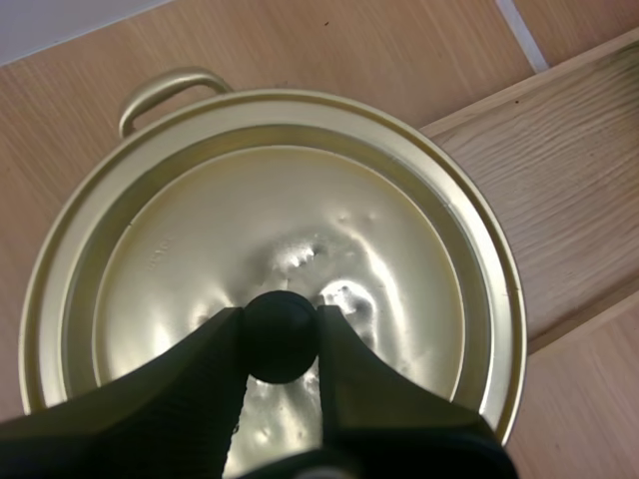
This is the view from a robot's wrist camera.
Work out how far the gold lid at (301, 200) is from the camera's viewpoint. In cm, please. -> 15.0 centimetres.
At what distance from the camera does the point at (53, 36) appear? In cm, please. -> 23.5 centimetres.
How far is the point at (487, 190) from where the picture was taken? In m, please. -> 0.258 metres.
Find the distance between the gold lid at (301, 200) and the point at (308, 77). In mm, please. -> 142 millimetres.
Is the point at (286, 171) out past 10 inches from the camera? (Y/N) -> N.
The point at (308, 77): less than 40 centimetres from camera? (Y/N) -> Y.
